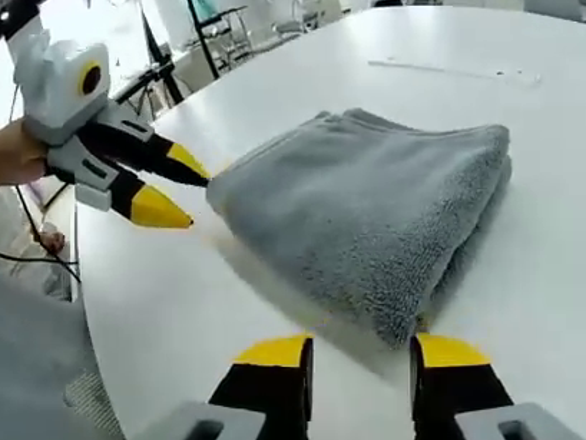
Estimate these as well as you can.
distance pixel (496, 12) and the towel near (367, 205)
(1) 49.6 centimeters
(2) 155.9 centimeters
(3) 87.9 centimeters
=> (3) 87.9 centimeters
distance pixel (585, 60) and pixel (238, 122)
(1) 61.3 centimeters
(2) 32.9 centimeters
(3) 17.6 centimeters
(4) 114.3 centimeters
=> (1) 61.3 centimeters
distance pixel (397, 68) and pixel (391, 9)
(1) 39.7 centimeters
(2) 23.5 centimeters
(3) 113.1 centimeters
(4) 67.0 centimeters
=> (4) 67.0 centimeters
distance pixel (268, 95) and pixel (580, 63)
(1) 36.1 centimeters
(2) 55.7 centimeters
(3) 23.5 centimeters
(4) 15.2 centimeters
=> (2) 55.7 centimeters
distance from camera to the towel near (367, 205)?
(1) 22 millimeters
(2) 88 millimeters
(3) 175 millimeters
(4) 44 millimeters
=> (3) 175 millimeters
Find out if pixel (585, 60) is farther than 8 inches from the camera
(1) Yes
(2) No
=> (1) Yes
